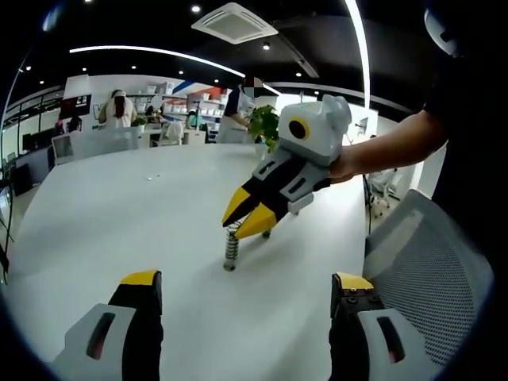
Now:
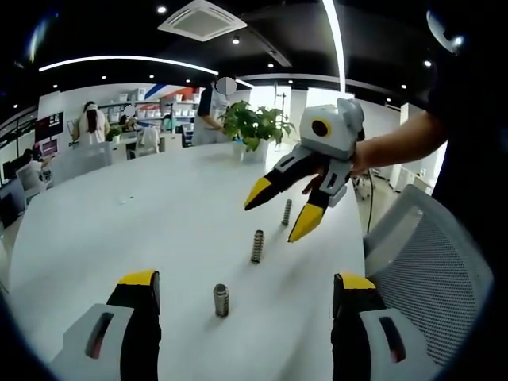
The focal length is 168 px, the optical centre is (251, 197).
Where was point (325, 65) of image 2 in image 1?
[351, 79]
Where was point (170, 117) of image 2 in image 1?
[195, 114]
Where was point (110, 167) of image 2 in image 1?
[133, 152]
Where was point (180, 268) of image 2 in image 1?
[199, 233]
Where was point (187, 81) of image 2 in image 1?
[216, 81]
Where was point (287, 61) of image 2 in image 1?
[315, 72]
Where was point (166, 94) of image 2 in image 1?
[193, 92]
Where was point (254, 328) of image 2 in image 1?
[258, 287]
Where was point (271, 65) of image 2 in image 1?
[298, 74]
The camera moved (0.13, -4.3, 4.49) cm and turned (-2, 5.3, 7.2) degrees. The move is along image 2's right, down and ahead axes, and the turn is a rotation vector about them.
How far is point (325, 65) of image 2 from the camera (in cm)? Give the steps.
Match in image 1: (351, 79)
Lens distortion: too large to triangulate
Depth by eye: about 324.8 cm
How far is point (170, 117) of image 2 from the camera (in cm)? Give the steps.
Match in image 1: (195, 114)
Lens distortion: too large to triangulate
Depth by eye: about 340.5 cm
